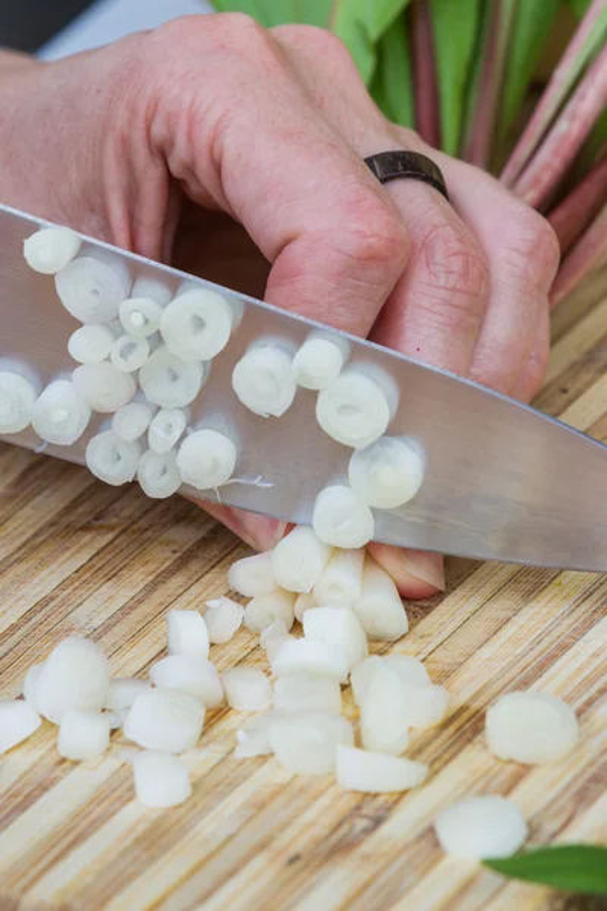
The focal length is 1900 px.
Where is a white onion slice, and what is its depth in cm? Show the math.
Pixel: (531, 728)
Endpoints: (486, 725), (578, 732)
Apparent size = sqrt((578 - 486)**2 + (732 - 725)**2) = 92 px
Physical size ~ 1.5 cm
Distance = focal length * physical size / apparent size = 1900 * 1.5 / 92 = 31.0 cm
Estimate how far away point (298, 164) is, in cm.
33.7
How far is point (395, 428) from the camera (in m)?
0.333
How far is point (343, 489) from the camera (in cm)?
33.9
